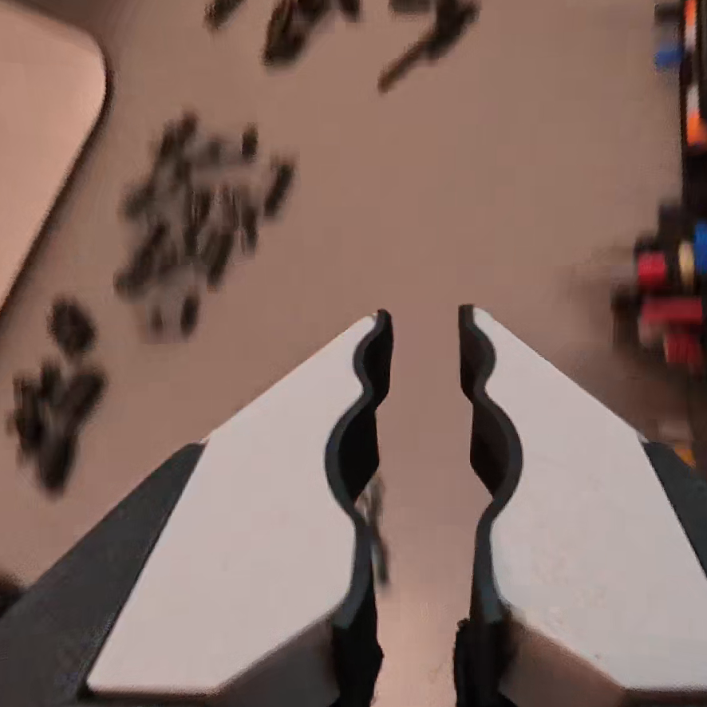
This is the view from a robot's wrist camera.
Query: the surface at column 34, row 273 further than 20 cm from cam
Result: Yes.
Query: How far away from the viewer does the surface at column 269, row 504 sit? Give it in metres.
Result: Around 0.085 m.
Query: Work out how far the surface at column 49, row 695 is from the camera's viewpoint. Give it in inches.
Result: Around 2.5 in.
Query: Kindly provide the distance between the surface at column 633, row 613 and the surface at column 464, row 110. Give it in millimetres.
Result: Around 223 mm.
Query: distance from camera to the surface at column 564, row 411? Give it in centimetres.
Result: Around 9.7 cm.
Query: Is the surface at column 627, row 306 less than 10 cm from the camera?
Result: No.
